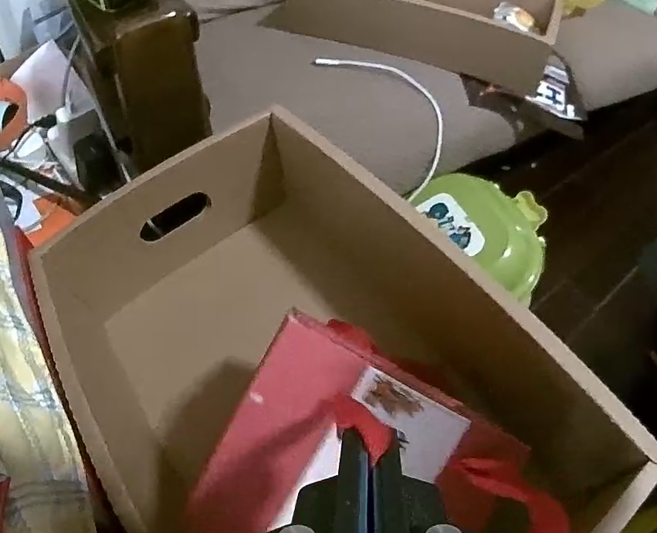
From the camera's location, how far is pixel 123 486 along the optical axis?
21.0 centimetres

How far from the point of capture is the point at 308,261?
420 millimetres

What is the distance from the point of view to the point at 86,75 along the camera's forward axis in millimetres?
592

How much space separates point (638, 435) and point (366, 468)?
18.3 centimetres

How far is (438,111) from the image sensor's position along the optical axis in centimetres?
55.8

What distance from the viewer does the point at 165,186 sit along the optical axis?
371mm

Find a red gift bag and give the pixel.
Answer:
(279, 411)

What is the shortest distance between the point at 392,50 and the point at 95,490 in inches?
23.97

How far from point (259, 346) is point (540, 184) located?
0.93 meters

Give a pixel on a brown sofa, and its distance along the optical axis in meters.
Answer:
(371, 133), 0.536 meters

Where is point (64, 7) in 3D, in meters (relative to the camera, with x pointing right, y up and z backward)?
(-0.472, 0.471, -0.659)

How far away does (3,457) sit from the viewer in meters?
0.13

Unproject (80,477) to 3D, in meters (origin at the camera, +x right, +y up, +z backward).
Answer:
(-0.113, -0.090, -0.177)

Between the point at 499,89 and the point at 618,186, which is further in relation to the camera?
the point at 618,186

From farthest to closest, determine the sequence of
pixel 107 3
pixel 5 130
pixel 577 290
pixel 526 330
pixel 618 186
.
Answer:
pixel 618 186 > pixel 577 290 > pixel 5 130 > pixel 107 3 > pixel 526 330

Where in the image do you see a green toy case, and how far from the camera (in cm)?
[487,226], 54.2 cm

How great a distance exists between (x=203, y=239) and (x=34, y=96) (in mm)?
422

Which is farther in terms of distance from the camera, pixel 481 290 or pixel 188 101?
pixel 188 101

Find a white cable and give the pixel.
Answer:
[439,125]

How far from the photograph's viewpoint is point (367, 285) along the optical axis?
390 millimetres

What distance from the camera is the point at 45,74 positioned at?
0.59 m

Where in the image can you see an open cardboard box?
[186,303]
